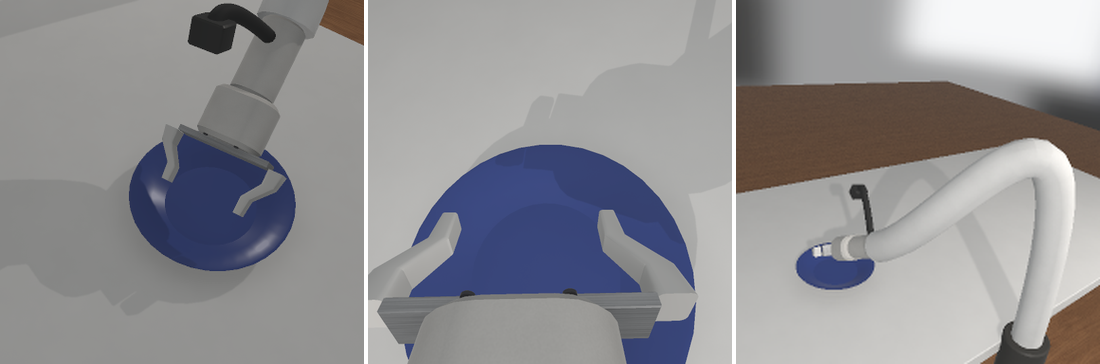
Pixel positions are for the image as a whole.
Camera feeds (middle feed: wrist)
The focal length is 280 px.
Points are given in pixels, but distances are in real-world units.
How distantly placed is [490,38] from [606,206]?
0.685 feet

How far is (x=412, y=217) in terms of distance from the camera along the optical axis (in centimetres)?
21.6

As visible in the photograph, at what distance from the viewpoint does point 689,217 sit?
18.4 cm

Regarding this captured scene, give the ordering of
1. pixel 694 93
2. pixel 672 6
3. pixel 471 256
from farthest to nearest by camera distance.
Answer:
pixel 672 6 > pixel 694 93 > pixel 471 256

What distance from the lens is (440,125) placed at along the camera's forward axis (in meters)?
0.246

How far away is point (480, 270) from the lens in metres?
0.189

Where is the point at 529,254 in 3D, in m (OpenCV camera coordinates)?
(-0.014, 0.049, 0.188)

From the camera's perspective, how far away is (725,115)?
0.208 m

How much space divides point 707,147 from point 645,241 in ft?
0.290

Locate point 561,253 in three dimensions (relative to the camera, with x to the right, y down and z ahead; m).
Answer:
(0.007, 0.048, 0.185)

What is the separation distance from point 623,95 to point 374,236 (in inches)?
8.92

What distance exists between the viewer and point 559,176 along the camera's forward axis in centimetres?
19.6

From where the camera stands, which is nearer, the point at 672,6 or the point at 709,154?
the point at 709,154

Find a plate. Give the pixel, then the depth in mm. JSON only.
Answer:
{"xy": [557, 237], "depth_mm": 189}

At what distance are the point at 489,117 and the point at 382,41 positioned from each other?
17.2cm

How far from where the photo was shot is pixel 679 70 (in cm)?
22.9

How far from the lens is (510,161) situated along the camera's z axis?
198 millimetres

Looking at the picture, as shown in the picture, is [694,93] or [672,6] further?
[672,6]
